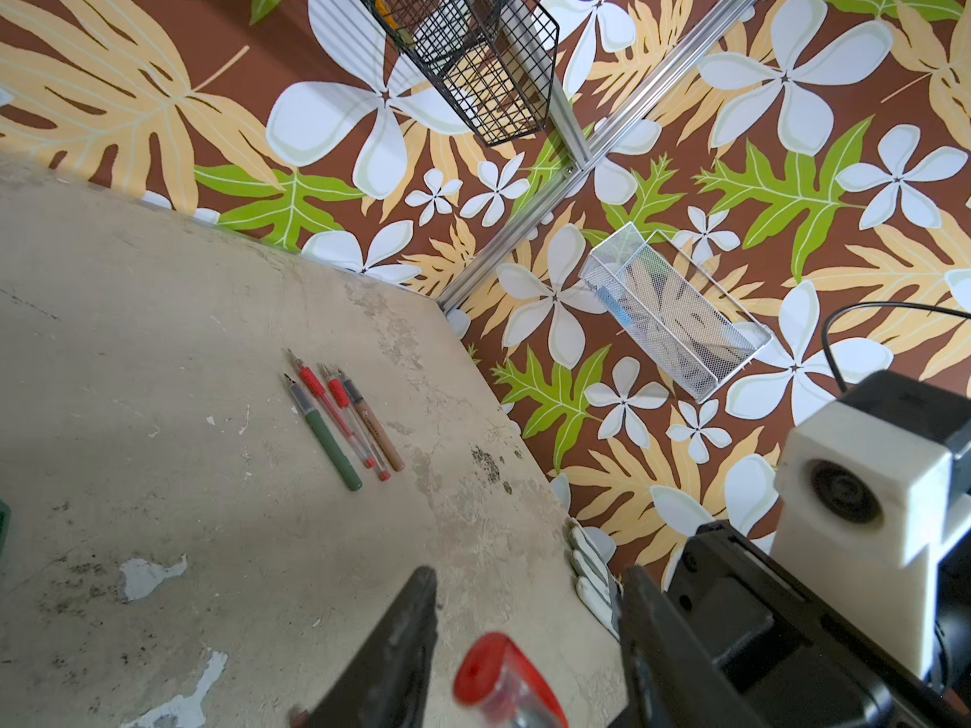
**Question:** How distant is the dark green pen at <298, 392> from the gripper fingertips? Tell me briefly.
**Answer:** About 35.8 cm.

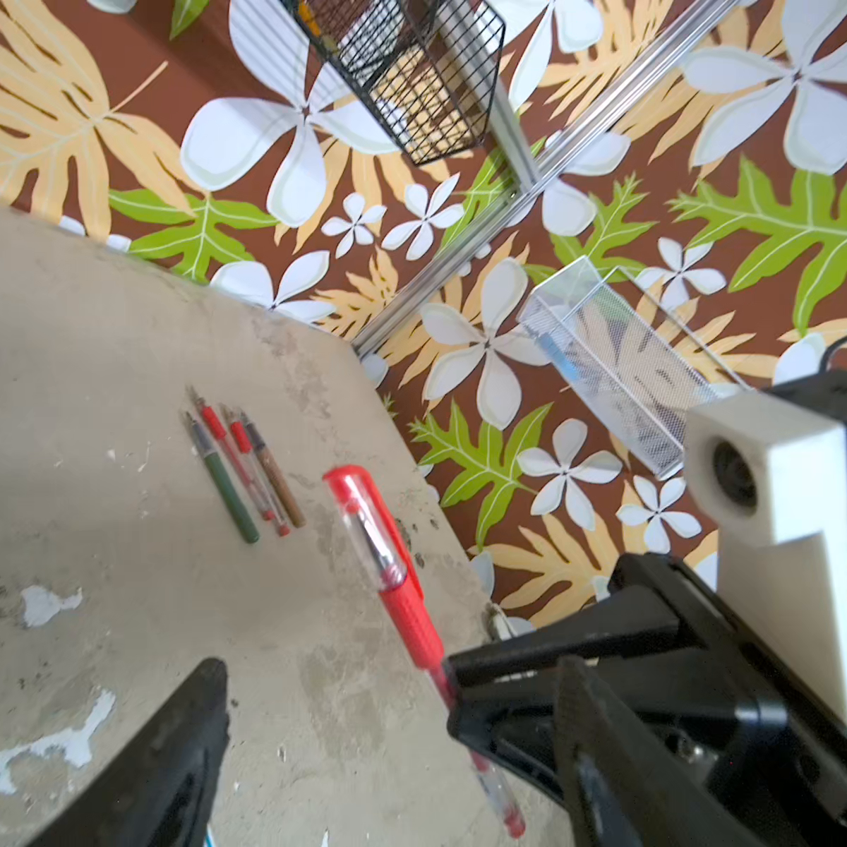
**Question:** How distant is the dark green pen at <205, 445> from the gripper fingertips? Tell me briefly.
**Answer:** About 35.4 cm.

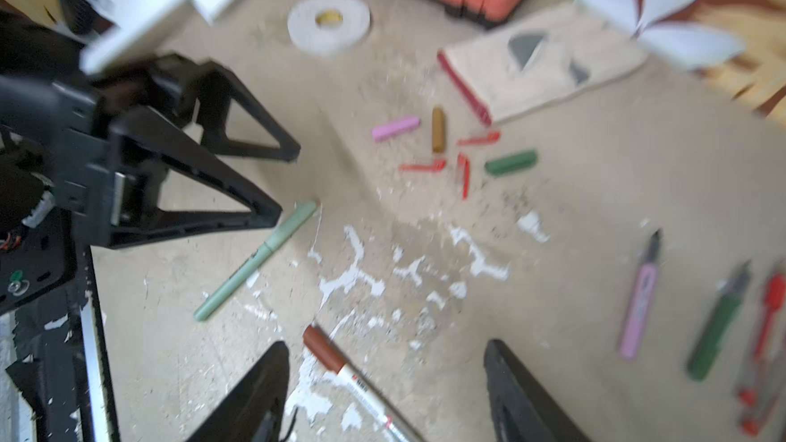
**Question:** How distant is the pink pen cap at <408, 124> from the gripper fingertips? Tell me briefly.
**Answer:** About 28.4 cm.

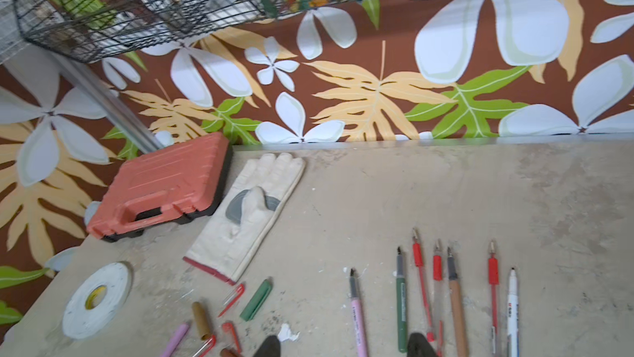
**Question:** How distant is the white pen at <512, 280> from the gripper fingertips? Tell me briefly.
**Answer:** About 31.0 cm.

